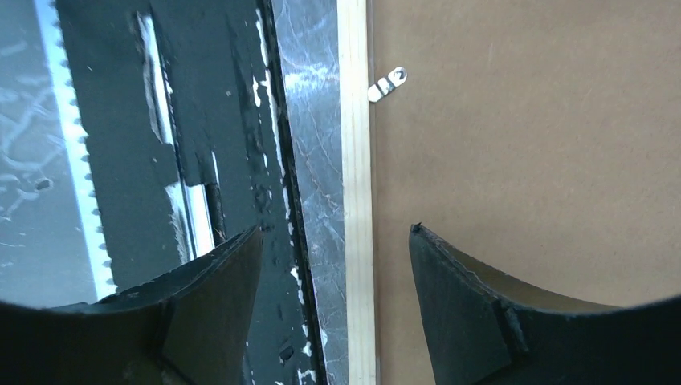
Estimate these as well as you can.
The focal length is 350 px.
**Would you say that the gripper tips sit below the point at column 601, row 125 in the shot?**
yes

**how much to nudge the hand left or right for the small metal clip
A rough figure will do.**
28 millimetres to the right

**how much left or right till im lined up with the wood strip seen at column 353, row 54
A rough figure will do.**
9 millimetres to the right

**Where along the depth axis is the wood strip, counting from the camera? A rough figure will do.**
about 178 millimetres

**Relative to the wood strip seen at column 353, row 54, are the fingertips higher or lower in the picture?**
lower

